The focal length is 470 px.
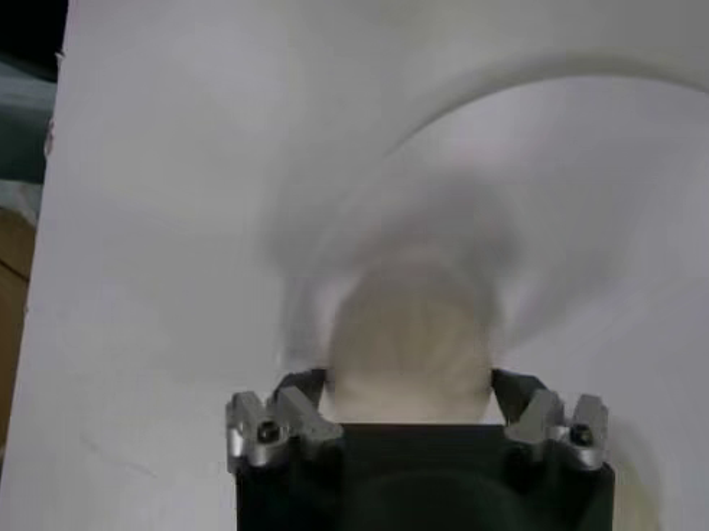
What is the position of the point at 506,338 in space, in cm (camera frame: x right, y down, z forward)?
(8.0, 3.8, 24.4)

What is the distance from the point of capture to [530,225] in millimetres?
241

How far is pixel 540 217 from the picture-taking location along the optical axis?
241mm

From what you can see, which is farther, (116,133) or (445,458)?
(116,133)

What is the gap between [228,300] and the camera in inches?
10.19

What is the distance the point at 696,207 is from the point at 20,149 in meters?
0.932

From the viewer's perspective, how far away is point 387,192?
0.234 meters

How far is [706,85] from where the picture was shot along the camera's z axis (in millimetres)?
238

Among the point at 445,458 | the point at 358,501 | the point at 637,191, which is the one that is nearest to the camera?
the point at 358,501

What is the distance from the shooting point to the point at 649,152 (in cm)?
23.1

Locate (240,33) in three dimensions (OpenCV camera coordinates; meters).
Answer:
(-0.061, -0.126, 0.261)

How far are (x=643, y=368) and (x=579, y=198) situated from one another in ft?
0.316

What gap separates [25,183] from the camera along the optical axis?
2.649 ft

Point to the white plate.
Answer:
(640,217)

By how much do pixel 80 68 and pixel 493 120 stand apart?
0.225 metres

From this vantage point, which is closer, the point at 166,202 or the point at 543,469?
the point at 543,469

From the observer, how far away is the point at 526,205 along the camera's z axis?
9.46 inches

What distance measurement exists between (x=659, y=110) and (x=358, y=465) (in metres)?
0.223
